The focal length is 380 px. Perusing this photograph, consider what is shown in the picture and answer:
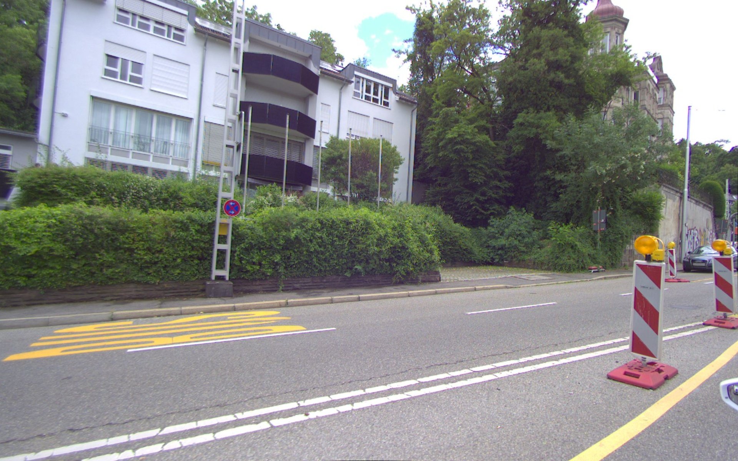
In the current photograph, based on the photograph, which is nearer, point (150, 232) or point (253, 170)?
point (150, 232)

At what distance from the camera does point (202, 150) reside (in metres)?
21.1

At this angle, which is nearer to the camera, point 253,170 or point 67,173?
point 67,173

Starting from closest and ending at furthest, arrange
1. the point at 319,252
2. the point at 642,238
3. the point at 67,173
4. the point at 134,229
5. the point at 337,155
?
1. the point at 134,229
2. the point at 319,252
3. the point at 67,173
4. the point at 337,155
5. the point at 642,238

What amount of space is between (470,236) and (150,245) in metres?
16.0

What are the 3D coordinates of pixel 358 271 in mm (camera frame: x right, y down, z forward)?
(-423, 1175, 12031)

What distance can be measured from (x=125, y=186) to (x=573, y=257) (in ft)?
63.3

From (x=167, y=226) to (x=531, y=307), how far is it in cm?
888

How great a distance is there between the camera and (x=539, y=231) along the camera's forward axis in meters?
23.0

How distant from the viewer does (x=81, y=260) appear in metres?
8.87

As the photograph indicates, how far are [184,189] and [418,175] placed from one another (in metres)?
22.4

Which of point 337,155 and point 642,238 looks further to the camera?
point 642,238

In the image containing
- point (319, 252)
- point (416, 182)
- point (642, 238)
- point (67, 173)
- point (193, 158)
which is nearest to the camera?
point (319, 252)

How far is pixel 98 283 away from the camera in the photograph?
8.80 metres

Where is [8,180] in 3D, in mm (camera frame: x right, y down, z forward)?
(-14710, -2052, 15322)

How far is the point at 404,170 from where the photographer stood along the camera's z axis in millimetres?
28565

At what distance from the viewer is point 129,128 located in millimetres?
19392

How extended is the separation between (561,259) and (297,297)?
541 inches

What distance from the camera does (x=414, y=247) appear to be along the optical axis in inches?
509

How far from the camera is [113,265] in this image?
29.4 feet

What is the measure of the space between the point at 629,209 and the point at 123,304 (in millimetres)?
25754

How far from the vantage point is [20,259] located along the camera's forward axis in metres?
8.40

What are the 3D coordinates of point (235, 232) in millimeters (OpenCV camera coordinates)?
(-3673, -22, 10228)
